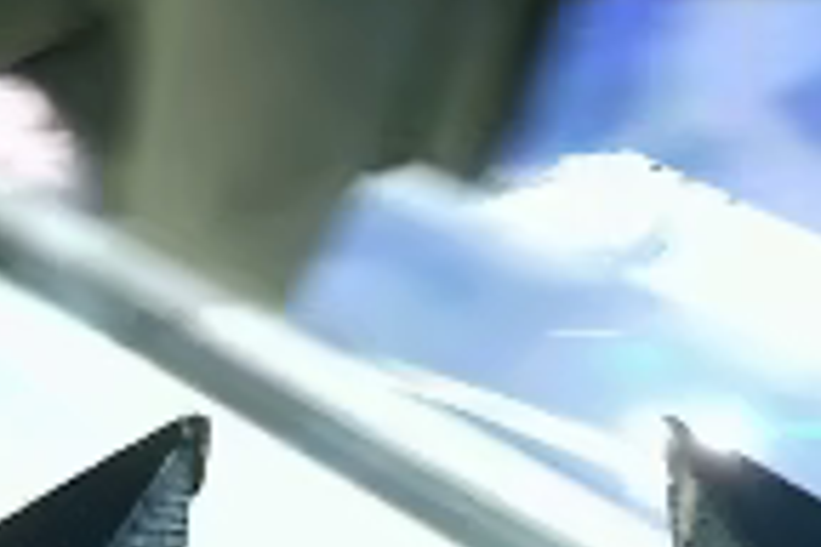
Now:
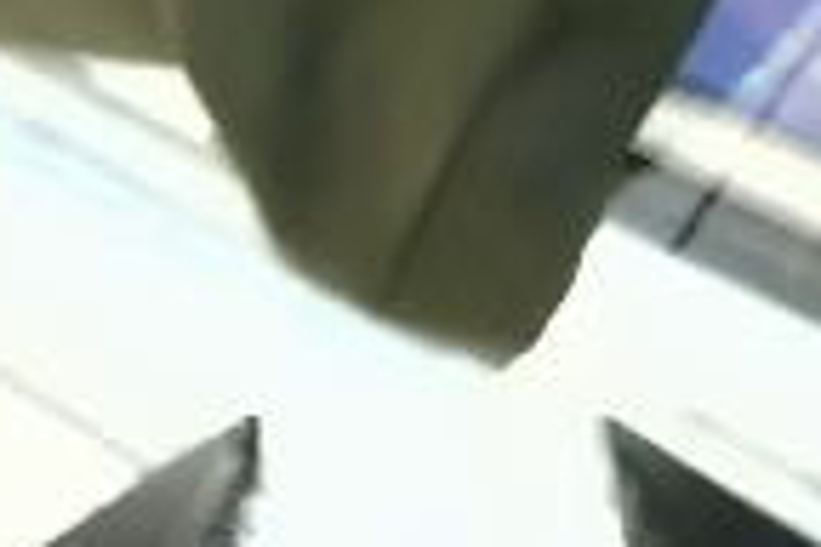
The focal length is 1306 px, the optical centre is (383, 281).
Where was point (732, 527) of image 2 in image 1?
on the gripper
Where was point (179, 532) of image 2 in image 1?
on the gripper
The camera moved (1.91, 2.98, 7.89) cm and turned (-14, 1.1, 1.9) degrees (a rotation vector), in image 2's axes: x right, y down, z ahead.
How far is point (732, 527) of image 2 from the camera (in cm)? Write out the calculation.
Same point in image 1: it moves with the camera, so can't triangulate
Estimated depth ≈ 13.1 cm
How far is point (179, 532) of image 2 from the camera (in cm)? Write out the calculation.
Same point in image 1: it moves with the camera, so can't triangulate
Estimated depth ≈ 12.9 cm
